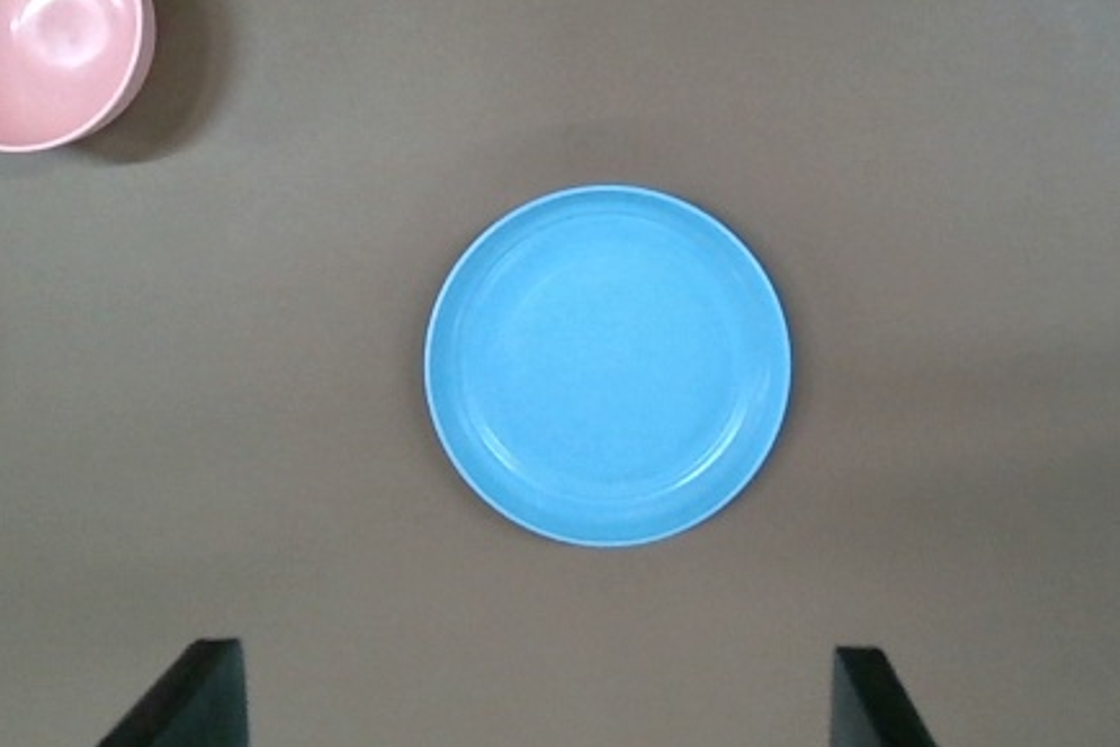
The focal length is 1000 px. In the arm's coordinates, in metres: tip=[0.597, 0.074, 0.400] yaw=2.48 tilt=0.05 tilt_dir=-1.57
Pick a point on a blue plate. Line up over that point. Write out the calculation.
Blue plate: pixel (611, 343)
Where the gripper would land: (610, 360)
Error right in the picture ≈ 0.002 m
Error up in the picture ≈ 0.009 m
Picture right, in the arm's axes = (cos(yaw), sin(yaw)) = (cos(2.48), sin(2.48)) = (-0.789, 0.614)
Picture up, in the arm's axes = (-sin(yaw), cos(yaw)) = (-0.614, -0.789)
Move = error right × picture right + error up × picture up = 0.002 × (-0.789, 0.614) + 0.009 × (-0.614, -0.789) = (-0.007, -0.006) m
New position = tip + move = (0.597, 0.074) + (-0.007, -0.006) = (0.590, 0.068) m
Distance to move = √((-0.007)² + (-0.006)²) = 0.009 m
Lined up to begin with (within 0.02 m)? 0.009 < 0.02, so yes
